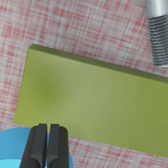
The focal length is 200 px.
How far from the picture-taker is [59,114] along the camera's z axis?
0.178m

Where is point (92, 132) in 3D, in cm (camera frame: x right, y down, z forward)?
(0.7, 4.5, 18.8)

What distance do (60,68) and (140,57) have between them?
8.0cm

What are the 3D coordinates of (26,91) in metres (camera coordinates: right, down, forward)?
(-0.050, 0.007, 0.166)

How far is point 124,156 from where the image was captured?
23.5 centimetres

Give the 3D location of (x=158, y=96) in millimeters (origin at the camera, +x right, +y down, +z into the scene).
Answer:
(64, 11, 182)

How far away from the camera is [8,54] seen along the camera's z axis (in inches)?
7.03

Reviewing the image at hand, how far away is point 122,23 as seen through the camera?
18.1 cm

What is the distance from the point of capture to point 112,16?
0.178m

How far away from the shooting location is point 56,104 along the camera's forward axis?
174 millimetres

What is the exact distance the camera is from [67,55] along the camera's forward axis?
170mm

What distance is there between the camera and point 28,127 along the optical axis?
0.209 metres

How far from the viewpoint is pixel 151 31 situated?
165mm
